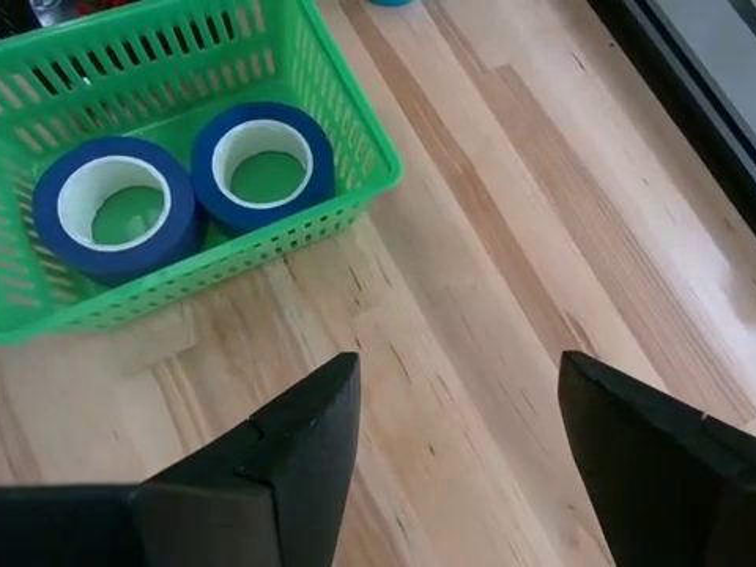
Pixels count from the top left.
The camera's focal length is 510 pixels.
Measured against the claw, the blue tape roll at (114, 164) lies left.
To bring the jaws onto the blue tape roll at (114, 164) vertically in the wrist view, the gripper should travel 2.8 cm up.
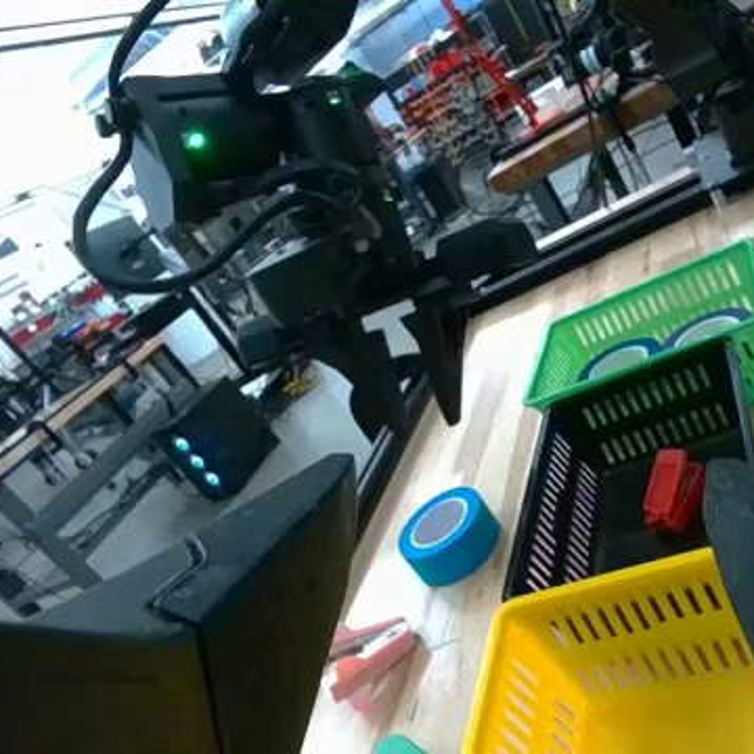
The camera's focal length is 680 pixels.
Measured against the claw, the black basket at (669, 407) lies right.
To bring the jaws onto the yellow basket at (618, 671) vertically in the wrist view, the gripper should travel 14.7 cm down.
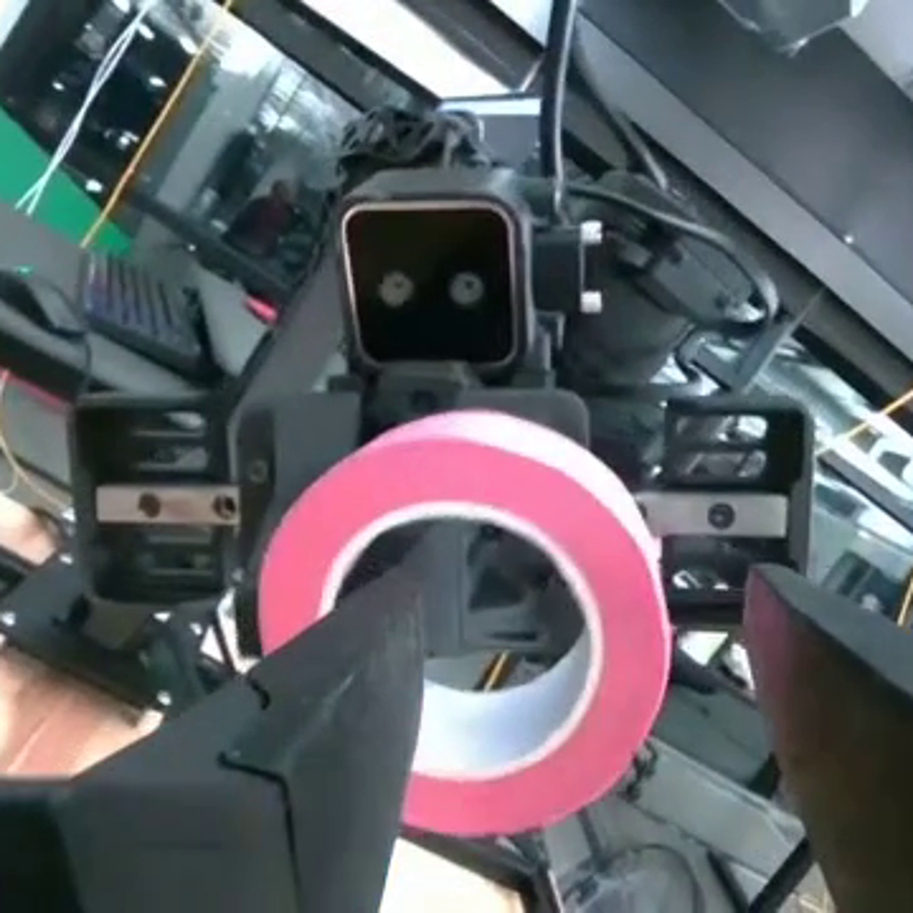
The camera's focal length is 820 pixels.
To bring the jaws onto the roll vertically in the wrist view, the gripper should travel 2.9 cm down.
